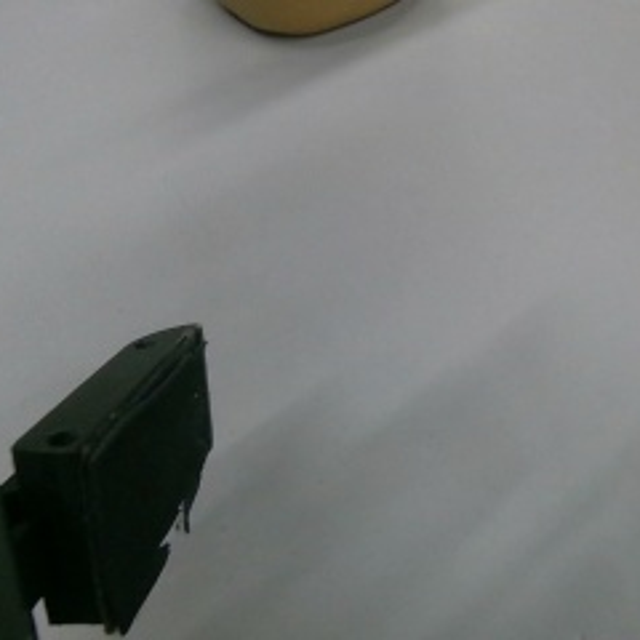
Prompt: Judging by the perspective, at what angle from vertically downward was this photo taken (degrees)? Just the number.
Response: 28

